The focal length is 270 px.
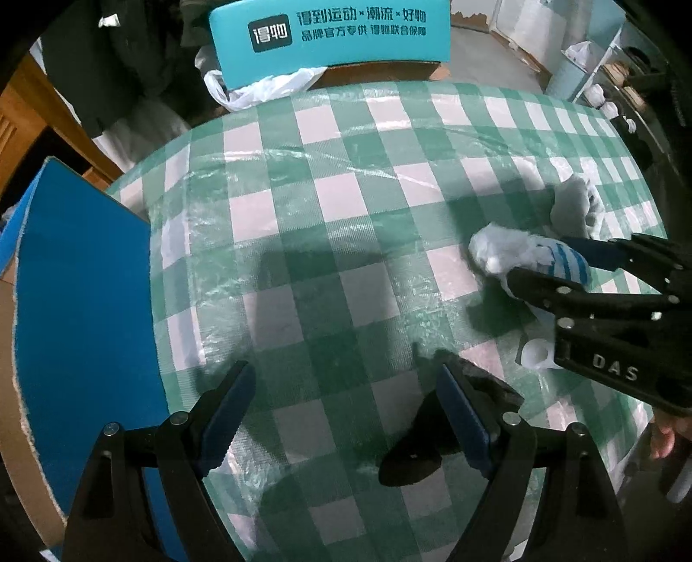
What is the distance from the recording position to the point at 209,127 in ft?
0.554

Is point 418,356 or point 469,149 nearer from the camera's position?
point 418,356

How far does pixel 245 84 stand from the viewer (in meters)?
0.258

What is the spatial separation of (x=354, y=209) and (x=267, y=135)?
0.305 feet

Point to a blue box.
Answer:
(87, 303)

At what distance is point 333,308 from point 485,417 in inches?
4.14

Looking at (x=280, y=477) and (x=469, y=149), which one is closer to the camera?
(x=280, y=477)

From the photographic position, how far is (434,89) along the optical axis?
177 millimetres

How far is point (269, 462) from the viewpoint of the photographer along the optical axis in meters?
0.128

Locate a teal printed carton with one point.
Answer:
(329, 35)

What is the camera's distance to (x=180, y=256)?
0.493ft

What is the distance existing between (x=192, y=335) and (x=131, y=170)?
0.600ft

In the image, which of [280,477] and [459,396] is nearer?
[459,396]

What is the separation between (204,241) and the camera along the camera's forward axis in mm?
153

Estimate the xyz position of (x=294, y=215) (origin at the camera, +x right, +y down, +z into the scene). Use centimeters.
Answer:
(-3.3, -5.0, 16.5)

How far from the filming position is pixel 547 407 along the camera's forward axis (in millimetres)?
140

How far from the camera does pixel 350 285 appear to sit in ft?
0.524

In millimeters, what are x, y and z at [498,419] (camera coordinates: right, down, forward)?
(49, 41, 67)

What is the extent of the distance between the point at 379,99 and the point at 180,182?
0.173 meters
